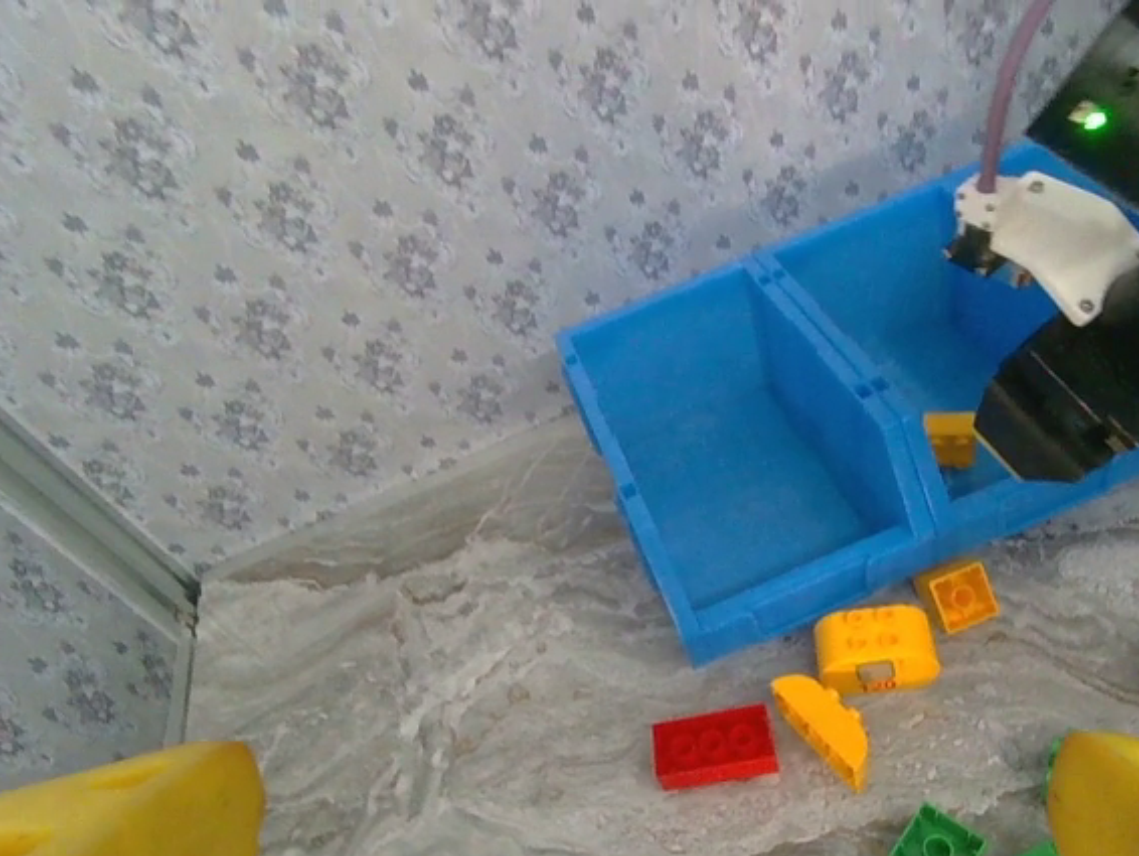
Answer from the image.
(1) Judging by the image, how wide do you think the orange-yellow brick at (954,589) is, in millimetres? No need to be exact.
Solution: 37
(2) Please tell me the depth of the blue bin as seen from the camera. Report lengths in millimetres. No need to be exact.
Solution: 614
